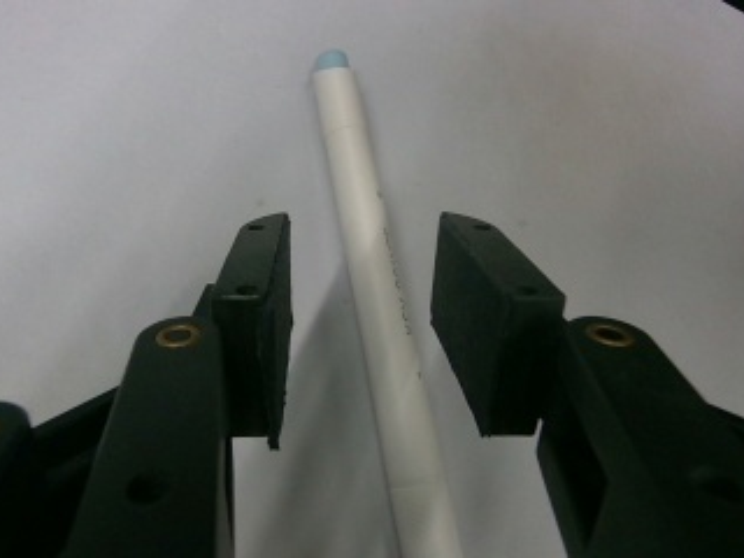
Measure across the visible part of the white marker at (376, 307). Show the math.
Real size ≈ 1.1 cm
Edge pixels: (358, 312), (403, 302)
Size in the image = sqrt((403 - 358)^2 + (312 - 302)^2) = 46 px
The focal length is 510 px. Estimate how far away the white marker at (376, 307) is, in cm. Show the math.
Depth = focal length * real size / size in the image = 510 * 1.1 / 46 = 12.2 cm
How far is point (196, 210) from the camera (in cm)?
13.5
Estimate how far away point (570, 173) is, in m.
0.16
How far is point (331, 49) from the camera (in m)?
0.16
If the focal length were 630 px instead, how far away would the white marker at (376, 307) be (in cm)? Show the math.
Depth = focal length * real size / size in the image = 630 * 1.1 / 46 = 15.1 cm
